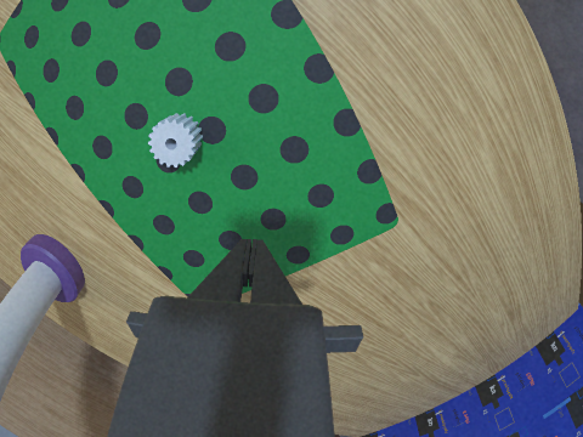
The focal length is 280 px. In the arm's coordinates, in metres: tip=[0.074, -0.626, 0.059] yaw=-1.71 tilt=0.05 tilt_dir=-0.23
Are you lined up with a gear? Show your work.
Gear: at (182, 137)
Spot straight below the gripper: (261, 178)
Gap right in the picture ≈ -0.050 m
Gap up in the picture ≈ 0.036 m
Picture right, in the arm's axes = (cos(yaw), sin(yaw)) = (cos(-1.71), sin(-1.71)) = (-0.139, -0.990)
Picture up, in the arm's axes = (-sin(yaw), cos(yaw)) = (0.990, -0.139)
Move = gap right × picture right + gap up × picture up = -0.050 × (-0.139, -0.990) + 0.036 × (0.990, -0.139) = (0.043, 0.044) m
Goal = tip + move = (0.074, -0.626) + (0.043, 0.044) = (0.117, -0.582) m
Length of the move = √(0.043² + 0.044²) = 0.062 m
Lined up (within 0.02 m)? 0.062 ≥ 0.02, so no
